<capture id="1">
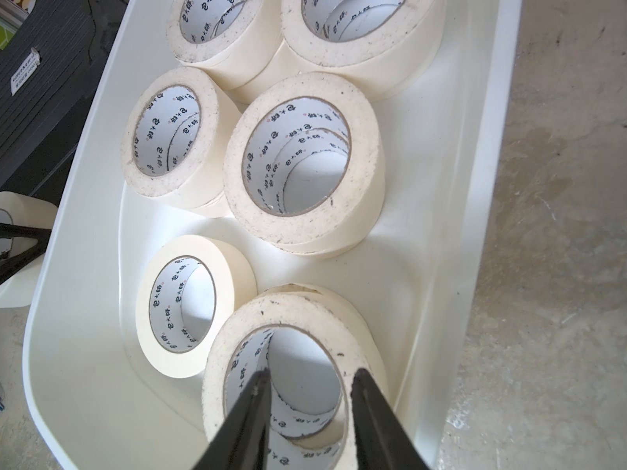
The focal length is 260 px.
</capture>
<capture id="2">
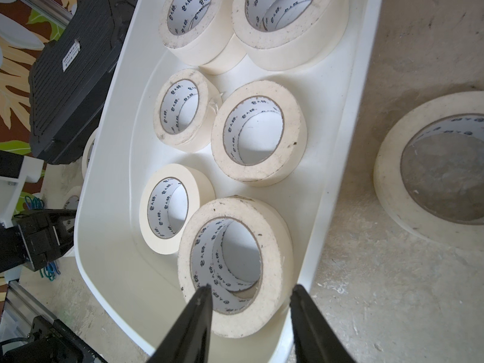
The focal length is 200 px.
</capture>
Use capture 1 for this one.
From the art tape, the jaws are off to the right as seen in the photo.
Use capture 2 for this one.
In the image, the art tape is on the right.
